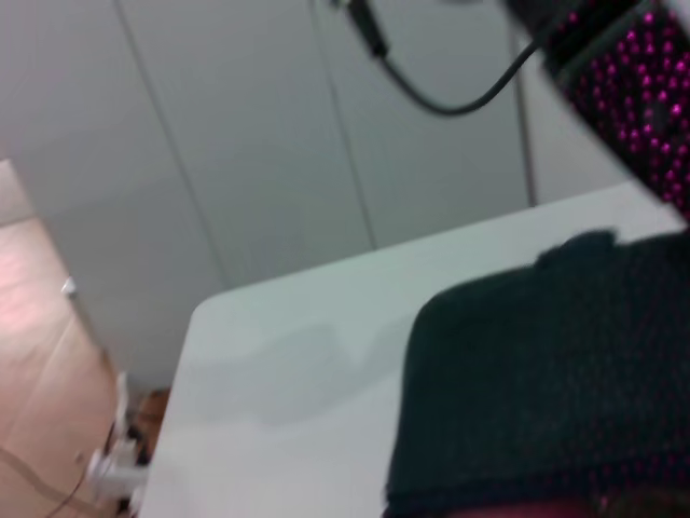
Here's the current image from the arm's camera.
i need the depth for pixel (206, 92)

Approximately 144.7 cm.

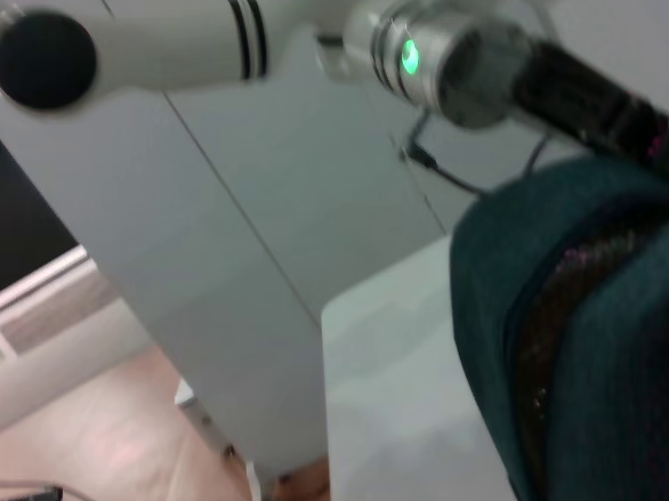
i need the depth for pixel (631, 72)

Approximately 113.8 cm.

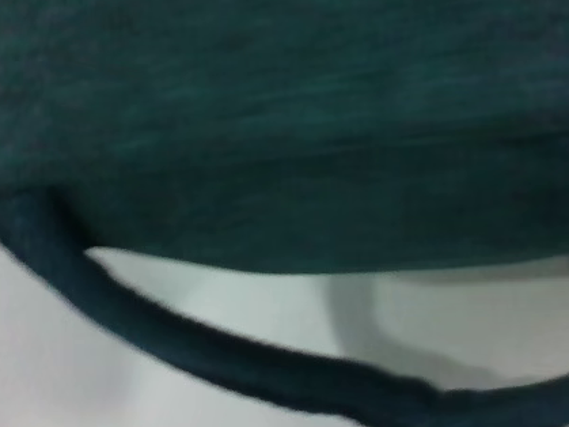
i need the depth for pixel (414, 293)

Approximately 27.2 cm.

